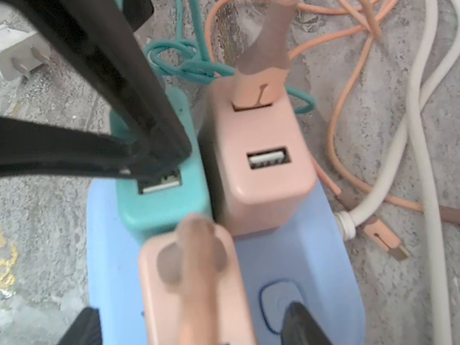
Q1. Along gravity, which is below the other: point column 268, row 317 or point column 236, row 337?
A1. point column 268, row 317

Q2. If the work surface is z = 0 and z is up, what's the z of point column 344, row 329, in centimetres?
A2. around 3.0 centimetres

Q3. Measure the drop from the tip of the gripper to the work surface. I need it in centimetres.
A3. around 6.6 centimetres

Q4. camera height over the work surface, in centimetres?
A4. around 17.3 centimetres

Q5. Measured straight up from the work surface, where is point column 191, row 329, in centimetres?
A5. around 7.9 centimetres

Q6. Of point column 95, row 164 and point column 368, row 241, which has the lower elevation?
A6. point column 368, row 241

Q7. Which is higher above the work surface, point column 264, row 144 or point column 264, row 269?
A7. point column 264, row 144

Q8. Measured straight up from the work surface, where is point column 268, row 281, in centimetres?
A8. around 3.1 centimetres

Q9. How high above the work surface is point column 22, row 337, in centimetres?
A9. around 0.0 centimetres

